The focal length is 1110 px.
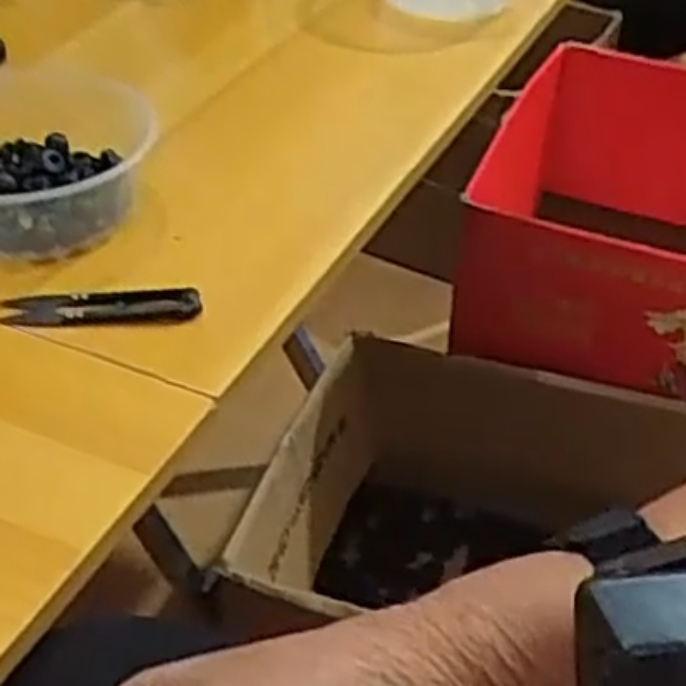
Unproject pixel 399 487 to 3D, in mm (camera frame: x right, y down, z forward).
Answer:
(56, 141, 1090)

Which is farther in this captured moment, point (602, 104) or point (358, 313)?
point (358, 313)

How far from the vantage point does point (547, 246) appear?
0.901m

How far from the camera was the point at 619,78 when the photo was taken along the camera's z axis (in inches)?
45.18

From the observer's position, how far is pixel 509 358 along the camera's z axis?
977 millimetres

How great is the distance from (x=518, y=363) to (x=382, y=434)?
0.500 feet

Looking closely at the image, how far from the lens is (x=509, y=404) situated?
0.990m

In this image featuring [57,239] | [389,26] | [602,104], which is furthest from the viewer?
[602,104]

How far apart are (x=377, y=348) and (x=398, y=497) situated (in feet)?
0.615

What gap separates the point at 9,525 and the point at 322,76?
443mm

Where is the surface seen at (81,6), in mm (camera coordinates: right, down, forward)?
(-207, -267, 879)

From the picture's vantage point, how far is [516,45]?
83.0 centimetres

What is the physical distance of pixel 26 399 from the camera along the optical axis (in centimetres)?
53.1

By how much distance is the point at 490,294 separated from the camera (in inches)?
37.36

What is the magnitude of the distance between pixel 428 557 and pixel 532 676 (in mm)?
796

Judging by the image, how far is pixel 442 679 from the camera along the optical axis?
10.77 inches

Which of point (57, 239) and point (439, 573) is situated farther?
point (439, 573)

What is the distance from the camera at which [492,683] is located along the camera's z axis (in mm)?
277

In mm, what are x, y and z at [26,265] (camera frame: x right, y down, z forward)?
(-168, -42, 599)

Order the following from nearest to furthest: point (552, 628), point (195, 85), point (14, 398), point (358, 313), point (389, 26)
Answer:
1. point (552, 628)
2. point (14, 398)
3. point (389, 26)
4. point (195, 85)
5. point (358, 313)

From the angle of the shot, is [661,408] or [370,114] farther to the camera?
[661,408]

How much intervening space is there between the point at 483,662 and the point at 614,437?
2.432ft

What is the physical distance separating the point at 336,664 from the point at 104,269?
43.7 centimetres
